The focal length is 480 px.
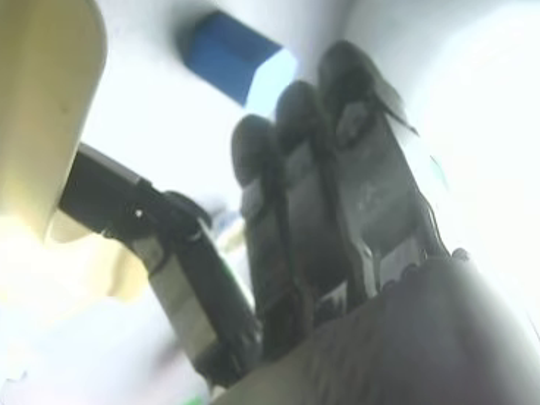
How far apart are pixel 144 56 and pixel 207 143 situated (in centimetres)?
7.7

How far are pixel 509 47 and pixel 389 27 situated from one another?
0.247 ft

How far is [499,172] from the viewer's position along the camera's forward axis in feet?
1.03

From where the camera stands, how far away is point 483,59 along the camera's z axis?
0.29m

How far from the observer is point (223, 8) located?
0.23m

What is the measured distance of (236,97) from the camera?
0.704 feet

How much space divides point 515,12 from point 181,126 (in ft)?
0.60

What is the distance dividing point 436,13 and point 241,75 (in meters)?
0.15

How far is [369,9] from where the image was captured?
12.66 inches

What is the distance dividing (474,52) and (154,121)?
0.19 m

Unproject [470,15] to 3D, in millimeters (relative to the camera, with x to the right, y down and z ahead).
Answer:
(110, -101, 281)

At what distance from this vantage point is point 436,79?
31.4cm

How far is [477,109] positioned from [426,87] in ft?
0.12

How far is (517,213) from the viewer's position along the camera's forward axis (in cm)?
32.1

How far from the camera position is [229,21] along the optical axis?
8.73 inches

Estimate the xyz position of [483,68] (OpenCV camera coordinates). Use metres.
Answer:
(0.123, -0.076, 0.290)

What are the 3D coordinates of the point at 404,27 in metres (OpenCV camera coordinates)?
(0.082, -0.105, 0.312)

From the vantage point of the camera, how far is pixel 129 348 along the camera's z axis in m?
0.34
